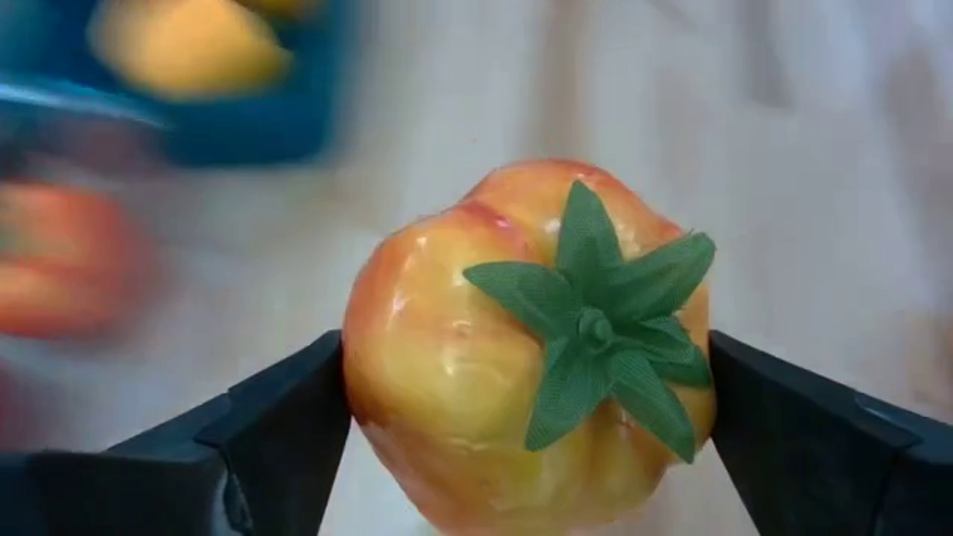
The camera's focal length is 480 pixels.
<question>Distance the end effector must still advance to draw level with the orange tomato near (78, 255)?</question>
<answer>121 mm.</answer>
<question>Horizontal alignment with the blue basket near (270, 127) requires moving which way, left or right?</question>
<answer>Left.</answer>
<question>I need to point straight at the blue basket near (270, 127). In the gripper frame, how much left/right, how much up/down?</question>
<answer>129 mm to the left / 40 mm up.</answer>
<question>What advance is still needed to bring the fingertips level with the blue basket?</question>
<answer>184 mm.</answer>
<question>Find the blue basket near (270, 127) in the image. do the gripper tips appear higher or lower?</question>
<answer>Lower.</answer>
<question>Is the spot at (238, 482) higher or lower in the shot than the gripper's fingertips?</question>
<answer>Lower.</answer>
